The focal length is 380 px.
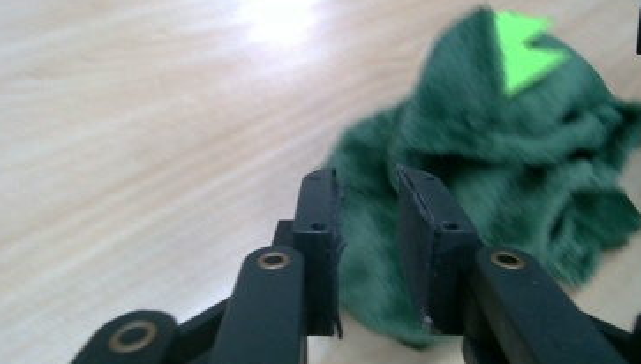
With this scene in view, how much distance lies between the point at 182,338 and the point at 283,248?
2.3 cm

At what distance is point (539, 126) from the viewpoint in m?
0.142

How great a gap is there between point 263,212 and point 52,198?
0.107 meters

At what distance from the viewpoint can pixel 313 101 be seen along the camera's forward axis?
24.5 centimetres

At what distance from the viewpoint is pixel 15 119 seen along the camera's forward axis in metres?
0.219

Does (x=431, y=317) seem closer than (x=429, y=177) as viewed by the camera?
Yes

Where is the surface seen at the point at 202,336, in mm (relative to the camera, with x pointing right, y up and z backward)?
(-20, -27, -66)

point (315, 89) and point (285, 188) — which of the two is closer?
point (285, 188)

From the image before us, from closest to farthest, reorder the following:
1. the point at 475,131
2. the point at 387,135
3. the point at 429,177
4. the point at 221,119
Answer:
1. the point at 429,177
2. the point at 475,131
3. the point at 387,135
4. the point at 221,119

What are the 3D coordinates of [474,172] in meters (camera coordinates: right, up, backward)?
(0.060, 0.004, -0.148)

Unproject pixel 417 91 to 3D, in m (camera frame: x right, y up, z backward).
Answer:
(0.039, 0.037, -0.154)

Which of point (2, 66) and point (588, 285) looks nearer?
point (588, 285)

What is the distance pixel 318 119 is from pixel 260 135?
38 mm

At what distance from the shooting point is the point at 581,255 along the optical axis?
0.182 meters

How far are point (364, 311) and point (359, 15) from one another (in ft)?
0.755

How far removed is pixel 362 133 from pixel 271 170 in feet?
0.219

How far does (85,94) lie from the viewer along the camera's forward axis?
0.762 ft

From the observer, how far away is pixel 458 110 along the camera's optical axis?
14.5 cm

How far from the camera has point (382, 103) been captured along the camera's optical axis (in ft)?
0.820

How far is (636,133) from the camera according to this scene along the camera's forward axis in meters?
0.156

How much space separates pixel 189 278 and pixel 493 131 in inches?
5.80

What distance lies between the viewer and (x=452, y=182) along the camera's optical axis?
0.149 metres

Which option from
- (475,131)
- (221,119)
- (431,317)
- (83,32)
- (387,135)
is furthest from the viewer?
(83,32)
